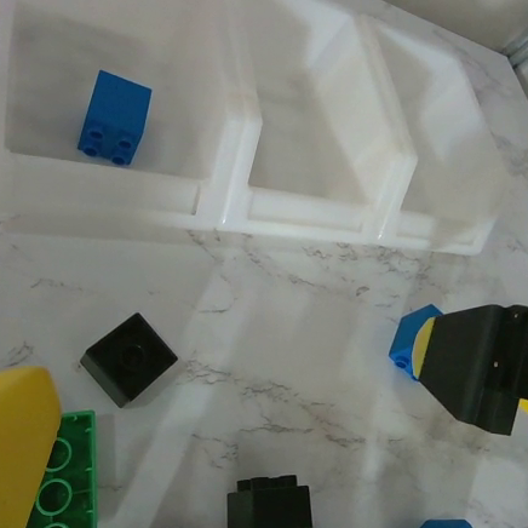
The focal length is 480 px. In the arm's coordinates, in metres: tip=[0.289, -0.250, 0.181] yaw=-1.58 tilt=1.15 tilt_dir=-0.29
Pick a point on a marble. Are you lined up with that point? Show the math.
Marble: pixel (285, 385)
Going straight down, the gripper lands at: (105, 472)
Error right in the image ≈ 0.094 m
Error up in the image ≈ 0.055 m
Image right, in the arm's axes = (cos(yaw), sin(yaw)) = (cos(-1.58), sin(-1.58)) = (-0.009, -1.000)
Image up, in the arm's axes = (-sin(yaw), cos(yaw)) = (1.000, -0.009)
Move = error right * image right + error up * image up = 0.094 * (-0.009, -1.000) + 0.055 * (1.000, -0.009) = (0.054, -0.094) m
Target = tip + move = (0.289, -0.250) + (0.054, -0.094) = (0.343, -0.344) m
Length of the move = sqrt(0.054^2 + (-0.094)^2) = 0.108 m
Lined up (within 0.02 m)? 0.108 >= 0.02, so no
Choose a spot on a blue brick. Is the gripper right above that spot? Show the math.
Blue brick: pixel (115, 121)
Going straight down, the gripper lands at: (105, 472)
Error right in the image ≈ -0.040 m, ignoring height (the point only appears right of the landing spot because of the viewpoint)
Error up in the image ≈ 0.175 m
Image right, in the arm's axes = (cos(yaw), sin(yaw)) = (cos(-1.58), sin(-1.58)) = (-0.009, -1.000)
Image up, in the arm's axes = (-sin(yaw), cos(yaw)) = (1.000, -0.009)
Move = error right * image right + error up * image up = -0.040 * (-0.009, -1.000) + 0.175 * (1.000, -0.009) = (0.175, 0.038) m
Target = tip + move = (0.289, -0.250) + (0.175, 0.038) = (0.464, -0.212) m
Length of the move = sqrt(0.175^2 + 0.038^2) = 0.179 m
Lined up (within 0.02 m)? 0.179 >= 0.02, so no
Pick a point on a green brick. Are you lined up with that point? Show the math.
Green brick: pixel (64, 515)
Going straight down, the gripper lands at: (105, 472)
Error right in the image ≈ -0.017 m
Error up in the image ≈ -0.019 m
Image right, in the arm's axes = (cos(yaw), sin(yaw)) = (cos(-1.58), sin(-1.58)) = (-0.009, -1.000)
Image up, in the arm's axes = (-sin(yaw), cos(yaw)) = (1.000, -0.009)
Move = error right * image right + error up * image up = -0.017 * (-0.009, -1.000) + (-0.019) * (1.000, -0.009) = (-0.019, 0.017) m
Target = tip + move = (0.289, -0.250) + (-0.019, 0.017) = (0.270, -0.233) m
Length of the move = sqrt((-0.019)^2 + 0.017^2) = 0.025 m
Lined up (within 0.02 m)? 0.025 >= 0.02, so no
